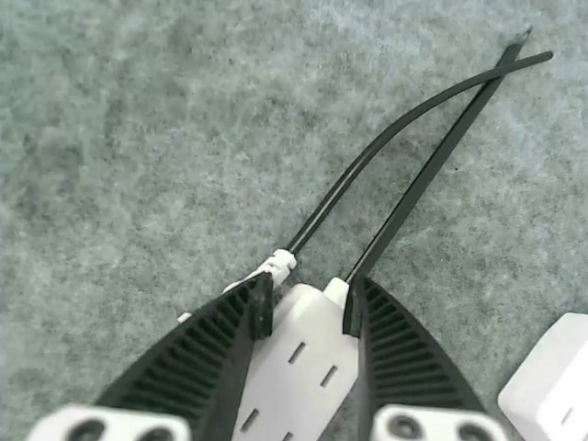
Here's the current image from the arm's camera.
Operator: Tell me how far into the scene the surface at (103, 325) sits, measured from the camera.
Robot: The z-distance from the camera to the surface at (103, 325) is 12.2cm.
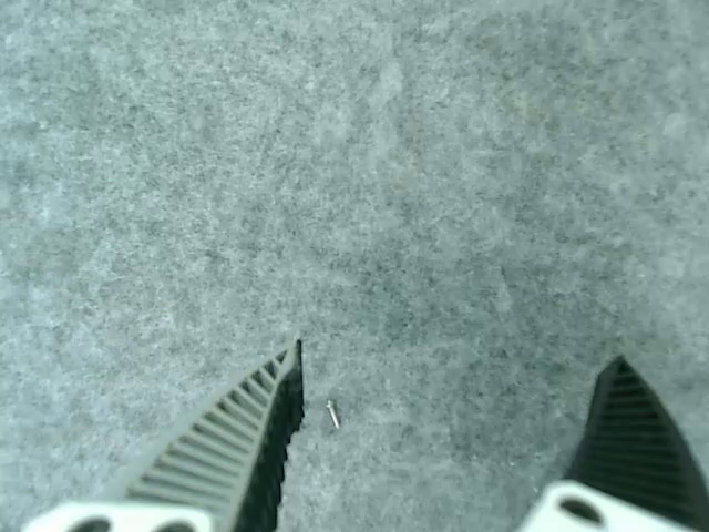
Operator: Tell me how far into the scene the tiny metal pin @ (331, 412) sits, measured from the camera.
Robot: The z-distance from the camera to the tiny metal pin @ (331, 412) is 16.3cm.
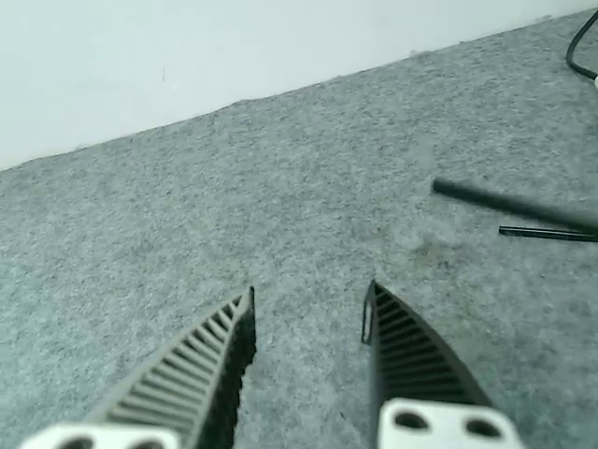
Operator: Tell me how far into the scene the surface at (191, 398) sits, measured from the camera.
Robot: The z-distance from the camera to the surface at (191, 398) is 8.1cm.
